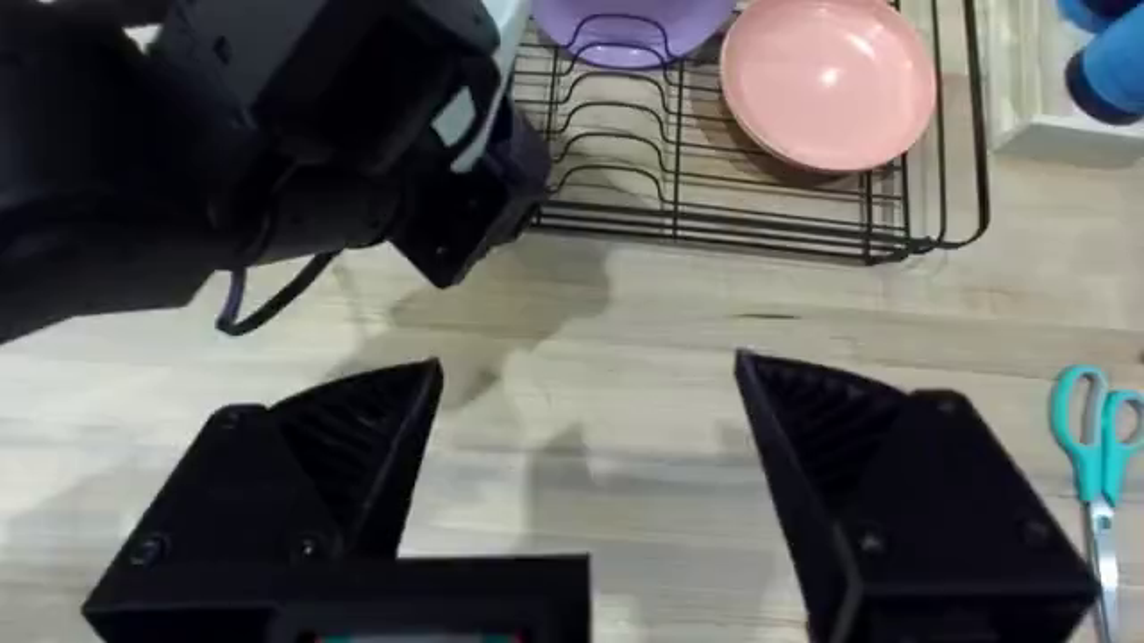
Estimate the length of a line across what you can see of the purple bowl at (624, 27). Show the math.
True size ≈ 13.7 cm
Edges: (546, 34), (712, 34)
Size in pixels = 712 - 546 = 166 px
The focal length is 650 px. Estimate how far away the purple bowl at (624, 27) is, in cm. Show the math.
Distance = focal length * true size / size in pixels = 650 * 13.7 / 166 = 53.6 cm
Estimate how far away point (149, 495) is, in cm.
47.2
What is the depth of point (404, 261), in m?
0.522
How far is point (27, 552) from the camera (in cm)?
46.0
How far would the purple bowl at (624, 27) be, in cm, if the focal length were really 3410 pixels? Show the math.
Distance = focal length * true size / size in pixels = 3410 * 13.7 / 166 = 281.4 cm
